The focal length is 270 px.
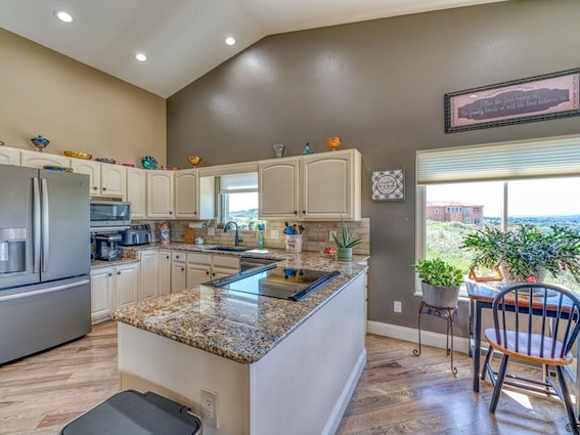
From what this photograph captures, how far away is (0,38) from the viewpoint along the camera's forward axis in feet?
9.65

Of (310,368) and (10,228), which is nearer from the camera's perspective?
(310,368)

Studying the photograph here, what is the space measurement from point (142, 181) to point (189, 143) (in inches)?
38.1

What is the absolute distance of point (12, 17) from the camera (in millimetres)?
2860

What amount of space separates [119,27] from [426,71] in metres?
3.52

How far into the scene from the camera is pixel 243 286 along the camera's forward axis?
1738 millimetres

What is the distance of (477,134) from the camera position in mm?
2693

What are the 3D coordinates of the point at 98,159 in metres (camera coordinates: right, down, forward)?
(-2.61, -0.79, 3.65)

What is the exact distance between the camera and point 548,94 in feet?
8.03

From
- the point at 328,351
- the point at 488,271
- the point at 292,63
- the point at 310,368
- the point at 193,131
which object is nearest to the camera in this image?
the point at 310,368

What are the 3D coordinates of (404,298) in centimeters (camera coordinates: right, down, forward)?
(124, 88, 302)

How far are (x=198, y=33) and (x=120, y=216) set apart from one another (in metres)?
2.59

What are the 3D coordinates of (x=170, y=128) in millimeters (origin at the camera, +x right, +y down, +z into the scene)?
(-2077, -1538, 4675)

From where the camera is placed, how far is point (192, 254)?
363 centimetres

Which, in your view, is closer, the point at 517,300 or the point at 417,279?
the point at 517,300

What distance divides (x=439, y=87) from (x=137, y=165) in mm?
4251

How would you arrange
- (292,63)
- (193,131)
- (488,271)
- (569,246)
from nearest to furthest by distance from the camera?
(569,246)
(488,271)
(292,63)
(193,131)

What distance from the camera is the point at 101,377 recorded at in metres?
2.25

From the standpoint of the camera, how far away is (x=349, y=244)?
2.80 meters

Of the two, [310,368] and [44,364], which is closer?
[310,368]

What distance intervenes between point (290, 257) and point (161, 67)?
3395 mm

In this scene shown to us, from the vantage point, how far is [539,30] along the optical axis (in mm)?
2475

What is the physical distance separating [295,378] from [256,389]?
33 centimetres
